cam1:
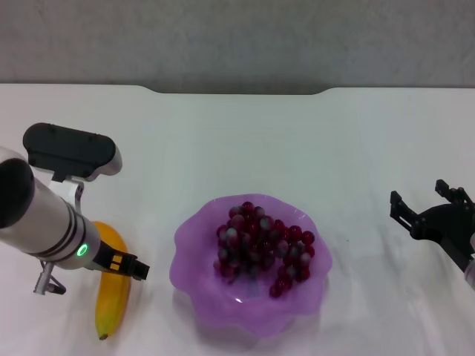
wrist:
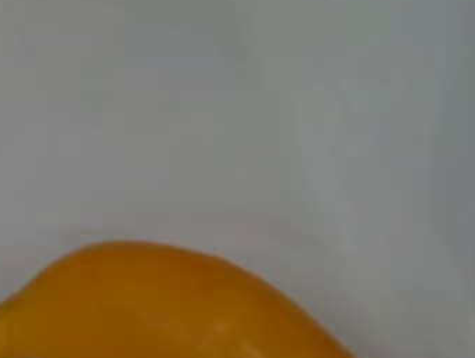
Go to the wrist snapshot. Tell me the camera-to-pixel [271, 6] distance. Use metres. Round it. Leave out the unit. 0.26
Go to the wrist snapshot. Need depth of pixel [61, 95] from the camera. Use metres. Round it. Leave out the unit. 0.25
